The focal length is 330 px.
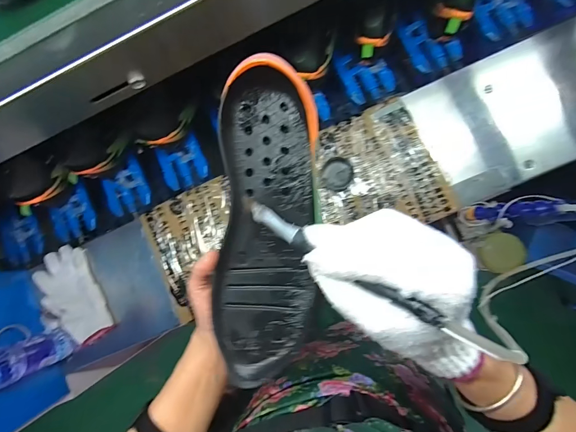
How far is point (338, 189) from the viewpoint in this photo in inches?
24.89

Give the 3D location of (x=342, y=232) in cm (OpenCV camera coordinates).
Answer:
(3.9, 1.2, 24.5)

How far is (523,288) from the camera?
145.9 cm

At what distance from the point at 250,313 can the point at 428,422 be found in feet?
0.788

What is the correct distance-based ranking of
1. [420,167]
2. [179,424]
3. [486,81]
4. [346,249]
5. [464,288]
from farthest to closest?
[486,81]
[420,167]
[179,424]
[346,249]
[464,288]

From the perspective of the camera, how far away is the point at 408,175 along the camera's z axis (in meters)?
0.630

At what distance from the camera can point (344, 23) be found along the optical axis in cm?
65.1

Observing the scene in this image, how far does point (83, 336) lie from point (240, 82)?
2.027 ft

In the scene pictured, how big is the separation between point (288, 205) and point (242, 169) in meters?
0.051

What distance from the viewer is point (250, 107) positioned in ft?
0.918

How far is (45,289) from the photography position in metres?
0.638

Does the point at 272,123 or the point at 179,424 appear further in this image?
the point at 179,424

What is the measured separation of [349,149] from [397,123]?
0.342 feet

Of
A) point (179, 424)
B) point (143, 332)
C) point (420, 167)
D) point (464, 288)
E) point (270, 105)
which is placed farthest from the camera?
point (143, 332)

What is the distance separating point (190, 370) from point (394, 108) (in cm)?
56.0

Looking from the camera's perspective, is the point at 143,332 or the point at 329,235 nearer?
the point at 329,235

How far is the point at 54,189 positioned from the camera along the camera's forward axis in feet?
2.145

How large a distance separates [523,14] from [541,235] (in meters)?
0.662

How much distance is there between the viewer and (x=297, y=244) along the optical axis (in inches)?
10.31

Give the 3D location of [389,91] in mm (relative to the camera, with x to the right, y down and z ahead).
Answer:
(204, -252, 683)

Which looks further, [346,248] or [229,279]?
[229,279]

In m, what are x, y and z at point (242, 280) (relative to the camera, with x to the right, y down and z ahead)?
(-0.043, 0.059, 0.302)

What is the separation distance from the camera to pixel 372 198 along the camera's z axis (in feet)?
2.073
